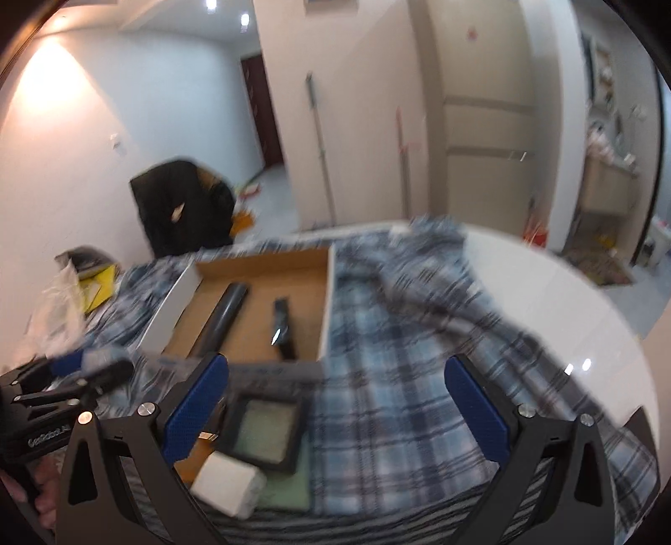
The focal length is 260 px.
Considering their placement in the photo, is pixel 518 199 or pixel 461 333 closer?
pixel 461 333

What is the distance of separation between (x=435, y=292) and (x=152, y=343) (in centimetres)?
35.6

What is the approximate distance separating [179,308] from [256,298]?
0.419 feet

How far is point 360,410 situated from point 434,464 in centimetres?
8.5

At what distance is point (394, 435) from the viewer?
184mm

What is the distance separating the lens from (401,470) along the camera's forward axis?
160 millimetres

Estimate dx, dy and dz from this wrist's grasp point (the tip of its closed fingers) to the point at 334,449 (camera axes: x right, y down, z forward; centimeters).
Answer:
(-0.1, 10.7, 5.5)

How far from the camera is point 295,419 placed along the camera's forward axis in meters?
0.184

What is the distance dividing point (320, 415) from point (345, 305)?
14.4 centimetres

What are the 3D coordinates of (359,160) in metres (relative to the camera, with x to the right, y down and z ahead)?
(0.159, -0.767, 1.528)

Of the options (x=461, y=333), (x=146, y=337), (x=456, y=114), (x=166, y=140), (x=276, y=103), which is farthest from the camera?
(x=166, y=140)

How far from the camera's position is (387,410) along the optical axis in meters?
0.203

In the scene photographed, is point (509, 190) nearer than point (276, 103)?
Yes

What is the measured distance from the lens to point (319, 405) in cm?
22.0

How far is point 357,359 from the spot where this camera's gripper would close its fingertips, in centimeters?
13.1

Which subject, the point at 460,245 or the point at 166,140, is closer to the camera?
the point at 460,245

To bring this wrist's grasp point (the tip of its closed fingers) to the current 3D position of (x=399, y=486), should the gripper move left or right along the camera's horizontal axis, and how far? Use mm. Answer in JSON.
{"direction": "right", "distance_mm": 49}

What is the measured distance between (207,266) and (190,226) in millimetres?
1179

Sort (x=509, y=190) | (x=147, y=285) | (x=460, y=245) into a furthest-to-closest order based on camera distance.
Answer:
(x=509, y=190) → (x=147, y=285) → (x=460, y=245)

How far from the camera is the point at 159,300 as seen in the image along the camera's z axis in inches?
15.17

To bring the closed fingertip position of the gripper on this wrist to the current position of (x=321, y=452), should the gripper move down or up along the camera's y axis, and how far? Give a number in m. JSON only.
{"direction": "down", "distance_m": 0.109}

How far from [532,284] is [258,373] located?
0.373m

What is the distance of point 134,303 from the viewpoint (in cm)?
35.5

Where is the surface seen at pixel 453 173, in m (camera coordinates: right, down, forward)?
(0.580, -0.517, 1.080)

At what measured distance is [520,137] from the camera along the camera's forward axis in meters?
0.873

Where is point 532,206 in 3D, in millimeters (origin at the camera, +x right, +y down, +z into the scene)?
(1342, -502, 1309)

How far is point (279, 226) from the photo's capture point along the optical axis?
223.4 cm
